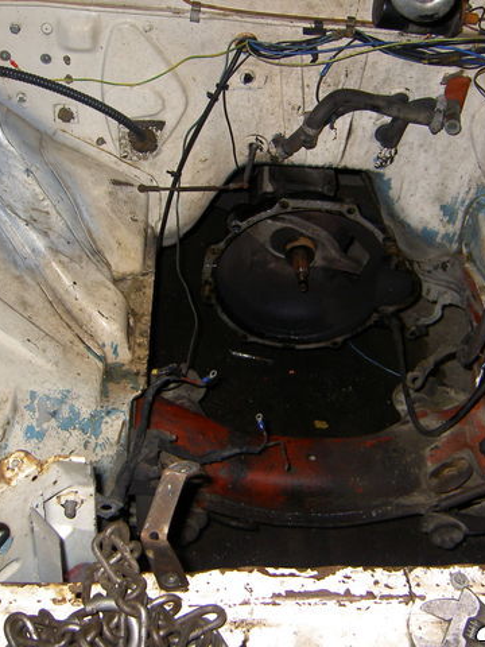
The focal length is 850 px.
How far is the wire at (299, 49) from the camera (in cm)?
123.1
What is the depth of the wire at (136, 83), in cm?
126.5
